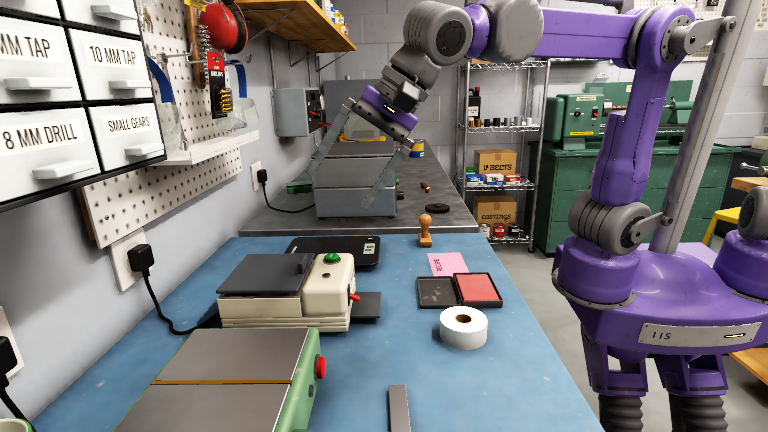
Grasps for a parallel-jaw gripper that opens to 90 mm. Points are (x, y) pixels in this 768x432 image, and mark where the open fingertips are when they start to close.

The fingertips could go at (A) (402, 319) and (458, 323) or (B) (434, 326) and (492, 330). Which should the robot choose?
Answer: B

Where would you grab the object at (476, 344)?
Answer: [[434, 328], [493, 334]]

